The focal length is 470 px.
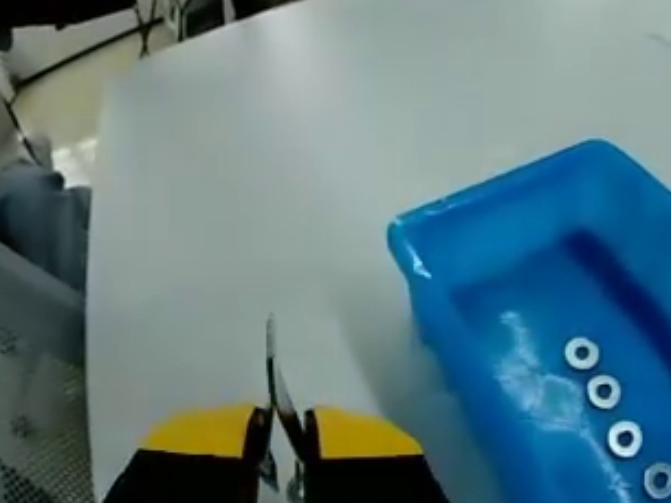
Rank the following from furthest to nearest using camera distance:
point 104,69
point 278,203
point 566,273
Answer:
1. point 104,69
2. point 278,203
3. point 566,273

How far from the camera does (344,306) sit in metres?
0.228

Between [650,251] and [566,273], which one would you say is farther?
[566,273]

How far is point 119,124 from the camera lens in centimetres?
44.3

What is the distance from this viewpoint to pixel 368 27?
0.500 meters

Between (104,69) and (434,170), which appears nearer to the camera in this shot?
(434,170)

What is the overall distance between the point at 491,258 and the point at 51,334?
0.244 m

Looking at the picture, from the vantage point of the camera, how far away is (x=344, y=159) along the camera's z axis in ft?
1.038

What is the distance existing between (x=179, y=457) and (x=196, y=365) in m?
0.145

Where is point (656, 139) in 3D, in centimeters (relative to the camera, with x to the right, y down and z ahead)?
(22.9, -6.7, 26.4)

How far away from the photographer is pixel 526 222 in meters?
0.206

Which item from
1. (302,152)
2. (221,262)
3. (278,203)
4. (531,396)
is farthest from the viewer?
(302,152)

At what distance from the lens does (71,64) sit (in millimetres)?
3636

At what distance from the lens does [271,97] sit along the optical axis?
408 mm

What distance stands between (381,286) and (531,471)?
0.131 metres

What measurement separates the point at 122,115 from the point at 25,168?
40.8cm

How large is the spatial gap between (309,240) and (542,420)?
160mm

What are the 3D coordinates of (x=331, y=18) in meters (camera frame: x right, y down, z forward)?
(0.000, -0.300, 0.549)

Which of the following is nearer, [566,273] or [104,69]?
[566,273]

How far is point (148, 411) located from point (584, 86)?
380mm

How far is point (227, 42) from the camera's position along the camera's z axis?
56.1 cm

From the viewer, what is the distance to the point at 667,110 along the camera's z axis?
0.283 metres

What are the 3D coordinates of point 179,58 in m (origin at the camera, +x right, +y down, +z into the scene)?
(-0.210, -0.261, 0.566)
